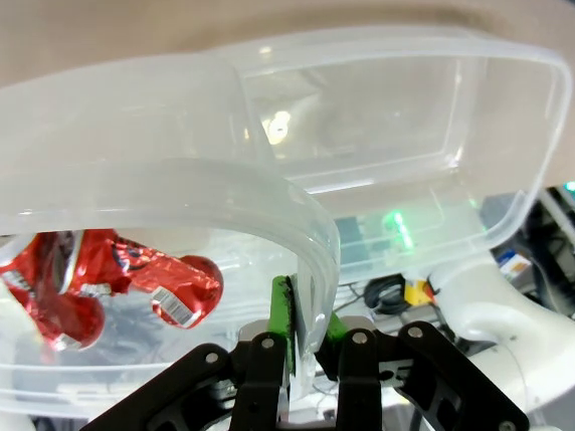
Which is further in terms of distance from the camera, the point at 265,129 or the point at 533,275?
the point at 533,275

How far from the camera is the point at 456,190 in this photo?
40.2cm

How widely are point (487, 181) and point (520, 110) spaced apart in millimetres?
102

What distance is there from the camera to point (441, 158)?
0.36m

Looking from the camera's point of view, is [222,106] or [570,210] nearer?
[222,106]

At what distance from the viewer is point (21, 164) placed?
0.26 m

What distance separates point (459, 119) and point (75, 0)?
36.0cm

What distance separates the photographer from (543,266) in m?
1.65

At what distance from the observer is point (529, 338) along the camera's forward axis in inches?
15.19

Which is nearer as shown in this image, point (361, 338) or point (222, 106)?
point (361, 338)

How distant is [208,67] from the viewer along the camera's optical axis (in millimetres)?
263

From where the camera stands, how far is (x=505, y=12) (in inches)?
9.94

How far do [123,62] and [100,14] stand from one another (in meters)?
0.04

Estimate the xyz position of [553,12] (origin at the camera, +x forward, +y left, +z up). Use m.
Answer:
(0.250, -0.263, 0.202)

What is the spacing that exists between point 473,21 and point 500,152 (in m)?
0.17

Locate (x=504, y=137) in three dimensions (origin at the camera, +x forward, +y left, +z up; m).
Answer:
(0.357, -0.245, 0.089)

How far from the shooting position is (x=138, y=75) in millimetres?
255

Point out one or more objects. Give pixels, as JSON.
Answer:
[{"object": "red cans", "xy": [69, 270]}]
